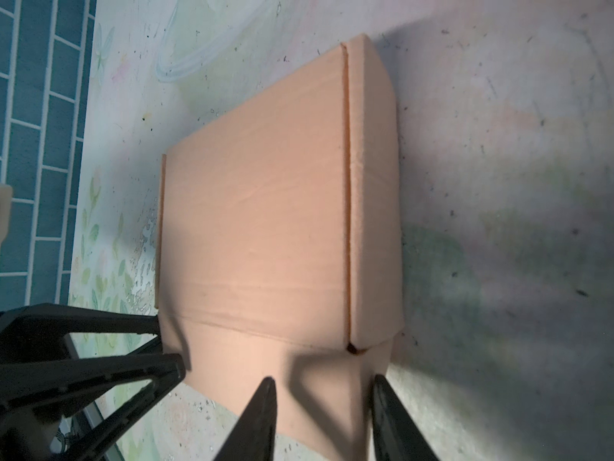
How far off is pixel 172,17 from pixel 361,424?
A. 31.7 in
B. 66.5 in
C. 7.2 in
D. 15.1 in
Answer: D
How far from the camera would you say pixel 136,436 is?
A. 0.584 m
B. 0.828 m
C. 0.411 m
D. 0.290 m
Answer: D
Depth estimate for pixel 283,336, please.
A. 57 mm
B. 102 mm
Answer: B
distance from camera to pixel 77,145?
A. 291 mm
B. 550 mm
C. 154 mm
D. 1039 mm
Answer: B
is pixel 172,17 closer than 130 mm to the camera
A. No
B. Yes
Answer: A
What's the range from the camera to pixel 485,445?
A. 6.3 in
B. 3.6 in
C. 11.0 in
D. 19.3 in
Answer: B
